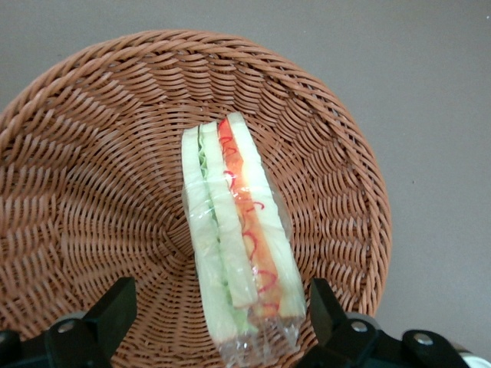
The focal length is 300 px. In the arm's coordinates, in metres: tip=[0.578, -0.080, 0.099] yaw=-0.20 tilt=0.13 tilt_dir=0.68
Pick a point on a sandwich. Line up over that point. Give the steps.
Sandwich: pixel (234, 245)
Going straight down, the gripper lands at: (225, 283)
Error right in the image ≈ 0.005 m
Error up in the image ≈ 0.026 m
Image right, in the arm's axes = (cos(yaw), sin(yaw)) = (cos(-0.20), sin(-0.20)) = (0.980, -0.199)
Image up, in the arm's axes = (-sin(yaw), cos(yaw)) = (0.199, 0.980)
Move = error right * image right + error up * image up = 0.005 * (0.980, -0.199) + 0.026 * (0.199, 0.980) = (0.010, 0.024) m
New position = tip + move = (0.578, -0.080) + (0.010, 0.024) = (0.588, -0.056) m
Distance to move = sqrt(0.010^2 + 0.024^2) = 0.026 m
Lined up to begin with (within 0.02 m)? 0.026 >= 0.02, so no
